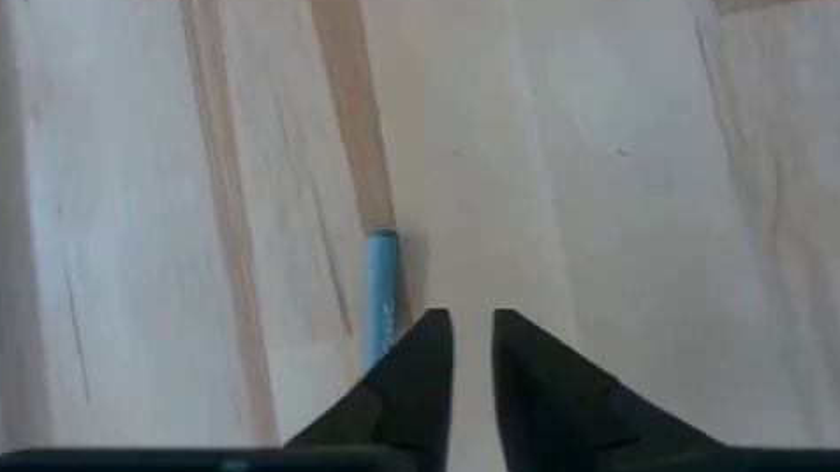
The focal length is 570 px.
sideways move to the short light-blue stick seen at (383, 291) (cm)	2.3 to the left
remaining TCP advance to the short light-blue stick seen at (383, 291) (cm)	4.7
